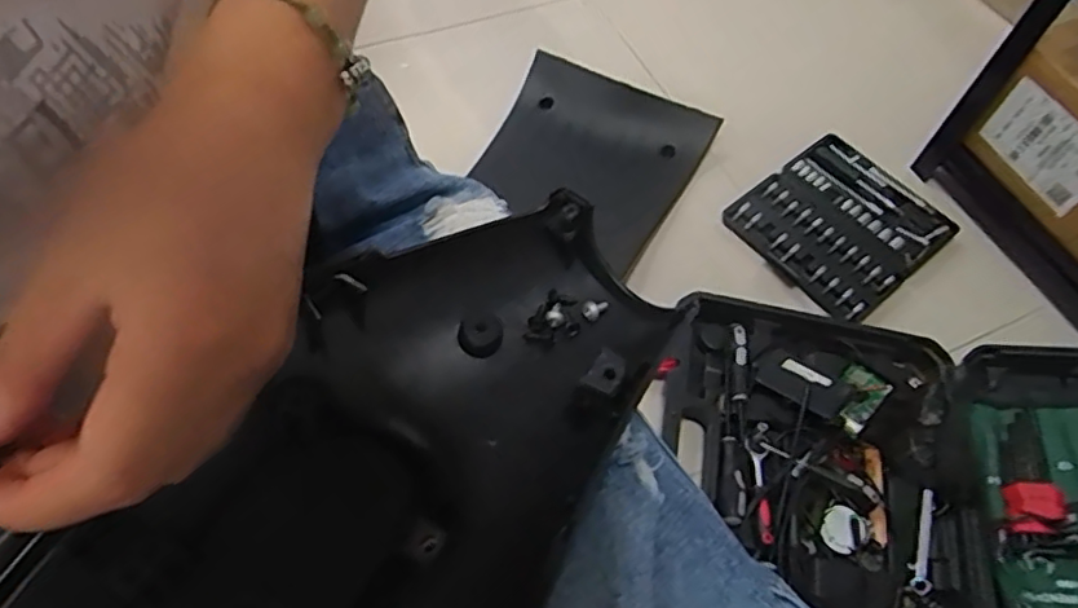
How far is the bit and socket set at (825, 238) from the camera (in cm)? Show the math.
Endpoints: (774, 172), (901, 285)
True size ~ 23.2 cm
Size in pixels = sqrt((901 - 774)**2 + (285 - 172)**2) = 170 px
Focal length ~ 730 px
Depth = focal length * true size / size in pixels = 730 * 23.2 / 170 = 99.6 cm
